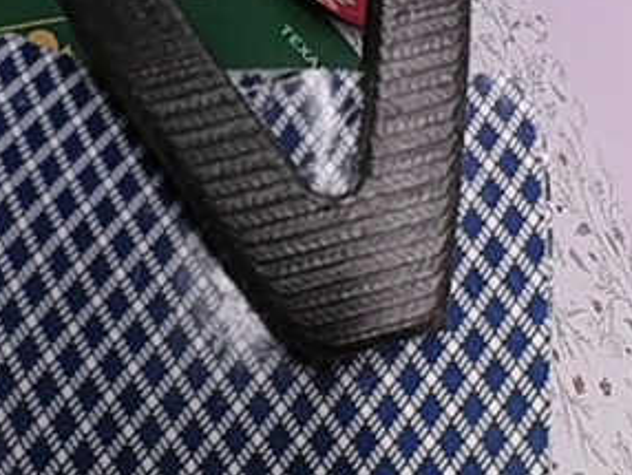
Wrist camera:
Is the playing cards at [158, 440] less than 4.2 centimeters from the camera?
No.
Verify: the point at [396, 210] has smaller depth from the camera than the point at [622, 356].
Yes.
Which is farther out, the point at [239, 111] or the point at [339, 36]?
The point at [339, 36] is the farther one.
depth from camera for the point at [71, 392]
Close to 6.2 centimeters.
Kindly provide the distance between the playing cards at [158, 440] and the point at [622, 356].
roughly 59.1 centimeters
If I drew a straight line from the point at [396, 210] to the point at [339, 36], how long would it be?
45.8 centimeters or so.
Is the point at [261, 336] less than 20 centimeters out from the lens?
Yes.
